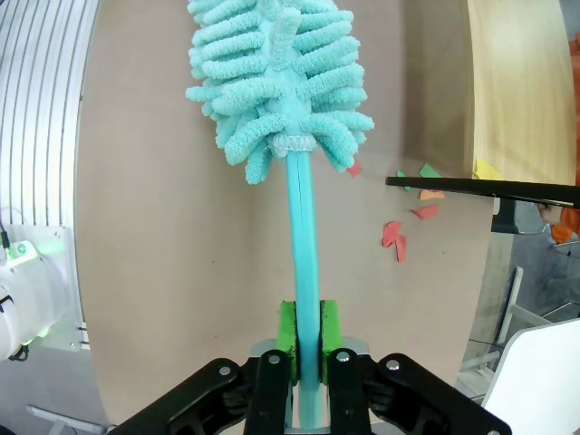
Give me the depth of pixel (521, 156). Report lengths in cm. 23.1
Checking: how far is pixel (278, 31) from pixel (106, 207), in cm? 35.4
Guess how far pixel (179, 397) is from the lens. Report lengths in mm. 88
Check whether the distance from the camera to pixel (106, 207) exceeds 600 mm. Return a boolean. false
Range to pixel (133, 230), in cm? 38.9
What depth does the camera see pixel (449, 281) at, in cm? 41.9
